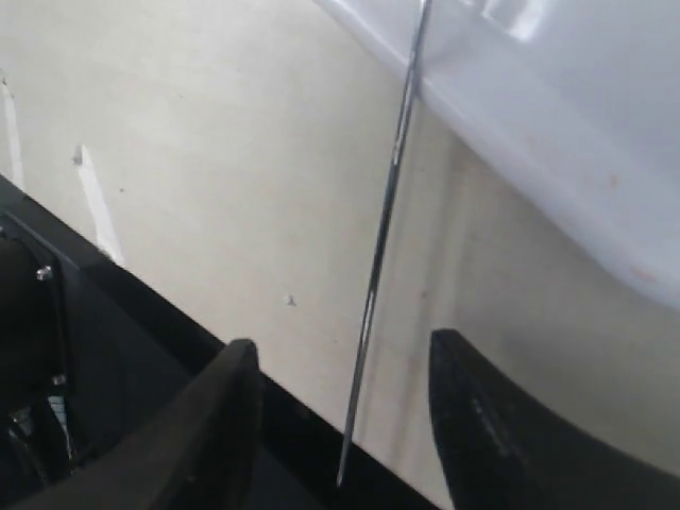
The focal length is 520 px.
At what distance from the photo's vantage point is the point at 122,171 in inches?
10.02

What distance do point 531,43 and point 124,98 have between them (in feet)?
0.619

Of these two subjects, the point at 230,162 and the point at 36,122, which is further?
the point at 36,122

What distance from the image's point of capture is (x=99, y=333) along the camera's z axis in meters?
0.294

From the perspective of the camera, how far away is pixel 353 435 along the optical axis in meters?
0.177

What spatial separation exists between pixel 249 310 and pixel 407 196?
0.092 m

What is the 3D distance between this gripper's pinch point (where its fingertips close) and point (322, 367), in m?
0.063

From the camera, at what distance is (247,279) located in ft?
0.662

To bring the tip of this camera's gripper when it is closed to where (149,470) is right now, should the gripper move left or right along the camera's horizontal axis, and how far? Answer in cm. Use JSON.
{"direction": "left", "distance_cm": 2.6}

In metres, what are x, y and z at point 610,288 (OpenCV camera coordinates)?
(0.057, 0.012, 0.111)

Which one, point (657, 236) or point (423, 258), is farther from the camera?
point (423, 258)

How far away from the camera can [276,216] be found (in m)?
0.181

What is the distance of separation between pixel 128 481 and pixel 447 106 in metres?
0.097

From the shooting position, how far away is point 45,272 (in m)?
0.292

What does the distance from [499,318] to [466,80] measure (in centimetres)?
5.8

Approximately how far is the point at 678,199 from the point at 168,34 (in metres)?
0.182

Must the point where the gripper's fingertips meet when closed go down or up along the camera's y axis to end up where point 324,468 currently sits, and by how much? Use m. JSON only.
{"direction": "down", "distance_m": 0.053}

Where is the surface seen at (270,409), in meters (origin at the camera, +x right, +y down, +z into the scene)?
(-0.028, 0.072, 0.214)

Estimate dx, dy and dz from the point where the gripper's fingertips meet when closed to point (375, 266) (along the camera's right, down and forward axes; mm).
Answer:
(9, -24, 33)

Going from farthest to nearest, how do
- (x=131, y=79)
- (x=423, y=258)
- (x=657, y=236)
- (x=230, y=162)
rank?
(x=131, y=79), (x=230, y=162), (x=423, y=258), (x=657, y=236)

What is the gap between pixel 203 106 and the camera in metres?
0.198

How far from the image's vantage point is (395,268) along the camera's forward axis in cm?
14.9

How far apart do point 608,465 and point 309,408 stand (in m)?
0.140

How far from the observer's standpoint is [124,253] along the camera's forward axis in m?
0.271

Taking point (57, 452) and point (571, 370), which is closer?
point (571, 370)

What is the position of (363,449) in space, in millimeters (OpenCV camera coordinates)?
(8, 72, 176)

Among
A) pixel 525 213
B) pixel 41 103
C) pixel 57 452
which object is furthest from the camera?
pixel 57 452
